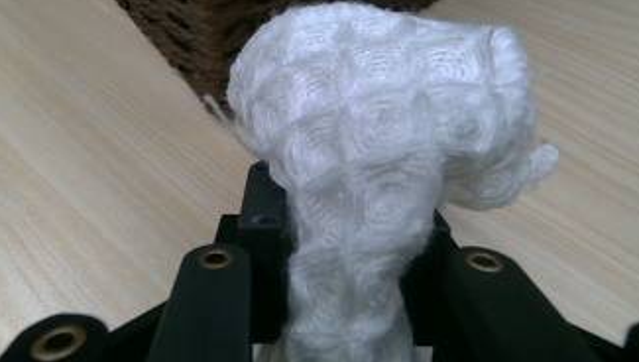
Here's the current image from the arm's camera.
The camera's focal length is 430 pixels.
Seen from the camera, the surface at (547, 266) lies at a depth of sixteen centimetres.
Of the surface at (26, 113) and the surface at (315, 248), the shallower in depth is the surface at (315, 248).
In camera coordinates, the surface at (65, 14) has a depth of twenty centimetres.
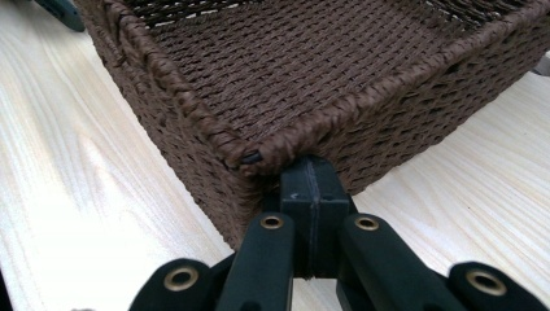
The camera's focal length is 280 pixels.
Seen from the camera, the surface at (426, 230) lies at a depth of twenty centimetres.
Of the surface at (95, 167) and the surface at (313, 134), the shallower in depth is the surface at (313, 134).
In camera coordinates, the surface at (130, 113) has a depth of twenty-four centimetres.
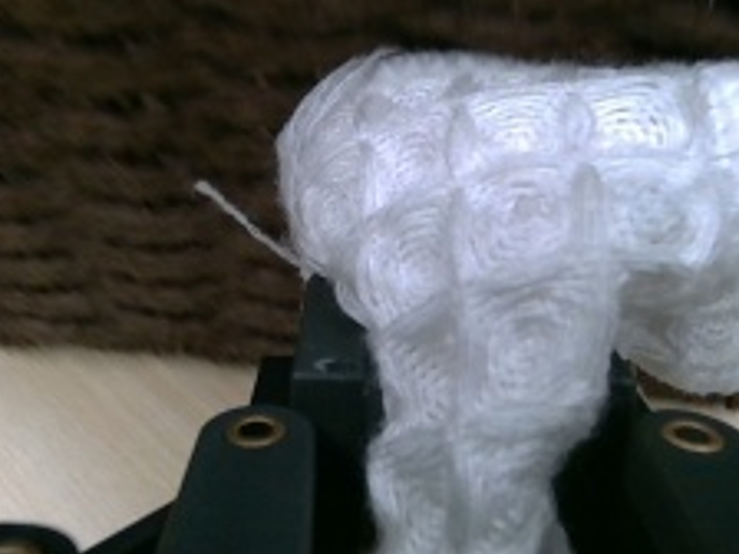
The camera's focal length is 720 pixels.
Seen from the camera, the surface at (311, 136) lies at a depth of seven centimetres.
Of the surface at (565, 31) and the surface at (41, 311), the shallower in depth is the surface at (565, 31).
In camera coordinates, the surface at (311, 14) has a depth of eight centimetres.
